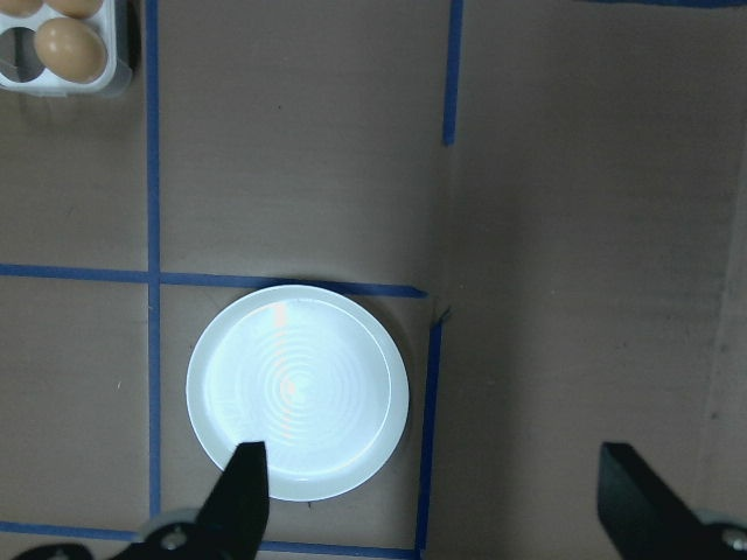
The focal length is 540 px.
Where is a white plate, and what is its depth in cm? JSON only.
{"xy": [297, 370], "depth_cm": 45.9}
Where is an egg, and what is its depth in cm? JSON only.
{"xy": [71, 49], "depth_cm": 38.0}
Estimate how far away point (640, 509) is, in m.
0.116
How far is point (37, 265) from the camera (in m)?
0.456
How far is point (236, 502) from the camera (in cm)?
11.5
